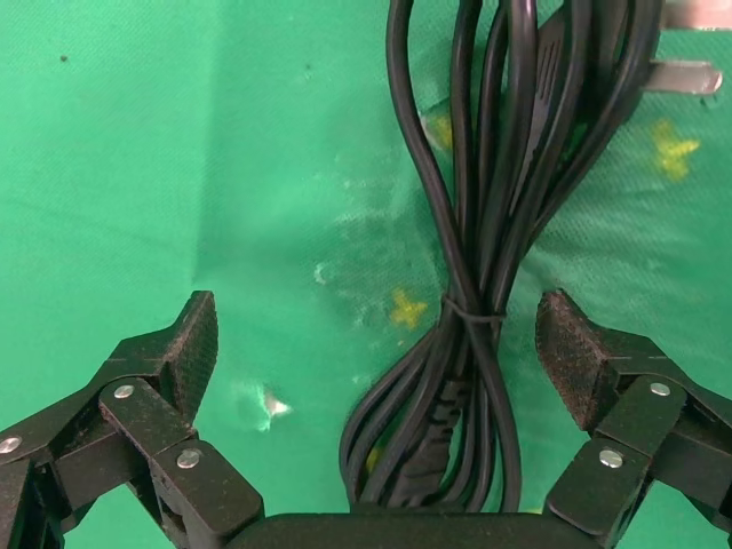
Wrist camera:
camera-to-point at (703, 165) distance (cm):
13.1
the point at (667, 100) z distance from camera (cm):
12.9
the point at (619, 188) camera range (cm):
13.7
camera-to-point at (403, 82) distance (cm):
13.4
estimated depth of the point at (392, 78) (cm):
13.4
